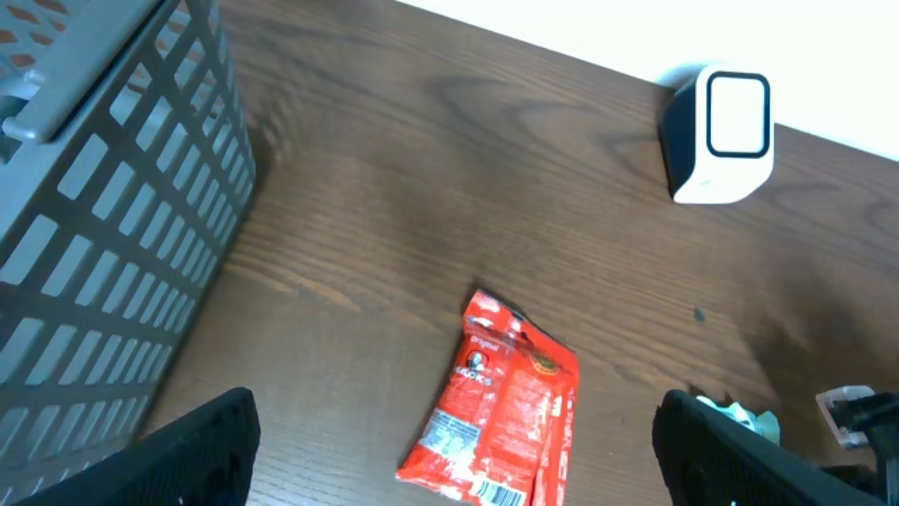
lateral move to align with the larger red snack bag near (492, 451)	3 centimeters right.
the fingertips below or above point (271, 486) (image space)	Above.
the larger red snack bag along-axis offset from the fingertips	19 centimeters.
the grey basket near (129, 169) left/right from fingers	14 centimeters left.
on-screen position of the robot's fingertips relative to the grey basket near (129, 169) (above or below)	Below.
